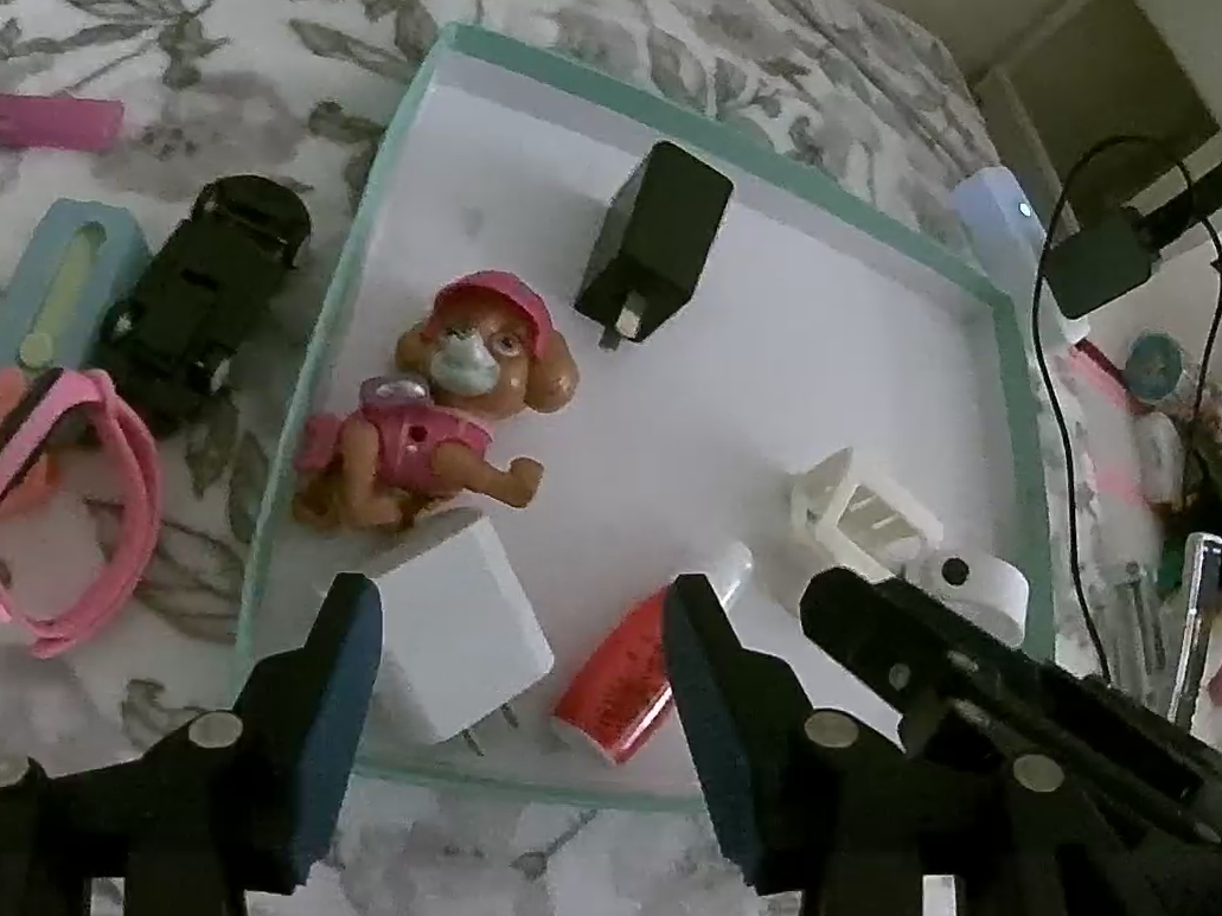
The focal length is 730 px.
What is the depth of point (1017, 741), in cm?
8.3
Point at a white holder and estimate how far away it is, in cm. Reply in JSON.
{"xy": [864, 518], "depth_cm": 21.4}
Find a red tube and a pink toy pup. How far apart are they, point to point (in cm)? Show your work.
Red tube: at (639, 666), depth ~ 17.8 cm
Pink toy pup: at (443, 399), depth ~ 18.0 cm
Offset across the image ~ 8.5 cm
Depth offset = 18.0 - 17.8 = 0.2 cm
Distance = sqrt(offset across the image**2 + depth offset**2) = sqrt(8.5**2 + 0.2**2) = 8.5 cm
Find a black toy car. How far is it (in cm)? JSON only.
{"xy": [200, 299], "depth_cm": 17.1}
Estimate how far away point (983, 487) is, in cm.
27.7
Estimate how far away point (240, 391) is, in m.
0.191
